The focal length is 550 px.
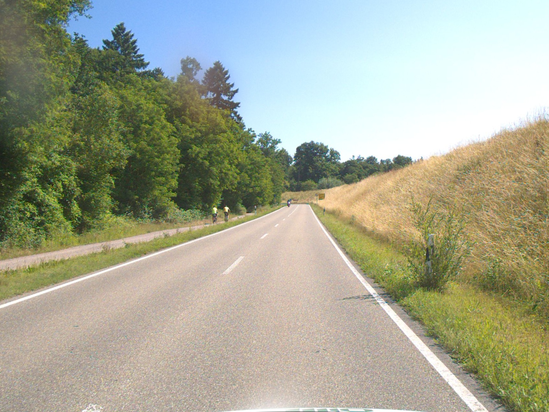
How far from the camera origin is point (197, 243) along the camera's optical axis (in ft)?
69.7

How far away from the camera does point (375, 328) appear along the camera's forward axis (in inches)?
270

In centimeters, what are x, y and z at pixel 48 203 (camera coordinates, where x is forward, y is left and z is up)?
(2398, 958, 9)

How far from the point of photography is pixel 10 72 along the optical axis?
17909mm

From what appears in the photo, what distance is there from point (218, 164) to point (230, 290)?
1775 inches

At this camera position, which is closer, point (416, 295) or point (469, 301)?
point (469, 301)

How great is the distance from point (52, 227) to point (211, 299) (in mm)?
17252

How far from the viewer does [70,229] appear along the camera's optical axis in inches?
1054

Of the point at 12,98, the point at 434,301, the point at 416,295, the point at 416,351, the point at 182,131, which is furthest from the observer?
the point at 182,131

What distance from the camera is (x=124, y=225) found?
3536 centimetres

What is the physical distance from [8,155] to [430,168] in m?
20.6

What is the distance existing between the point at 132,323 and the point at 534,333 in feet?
16.0

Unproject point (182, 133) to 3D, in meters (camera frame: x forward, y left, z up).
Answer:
(50.35, 8.31, 6.26)

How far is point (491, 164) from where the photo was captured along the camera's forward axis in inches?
771

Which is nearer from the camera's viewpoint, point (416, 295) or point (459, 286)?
point (416, 295)

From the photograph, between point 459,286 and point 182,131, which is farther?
point 182,131

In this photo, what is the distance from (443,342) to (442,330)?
28 centimetres

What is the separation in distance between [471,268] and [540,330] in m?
4.52

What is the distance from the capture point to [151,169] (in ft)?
149

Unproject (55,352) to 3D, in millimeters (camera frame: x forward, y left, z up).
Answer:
(5790, 2238, -1428)

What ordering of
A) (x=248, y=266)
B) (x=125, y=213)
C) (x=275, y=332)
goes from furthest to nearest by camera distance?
(x=125, y=213) > (x=248, y=266) > (x=275, y=332)

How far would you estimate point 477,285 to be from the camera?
9.95m

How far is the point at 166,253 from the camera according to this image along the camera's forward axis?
17040 mm
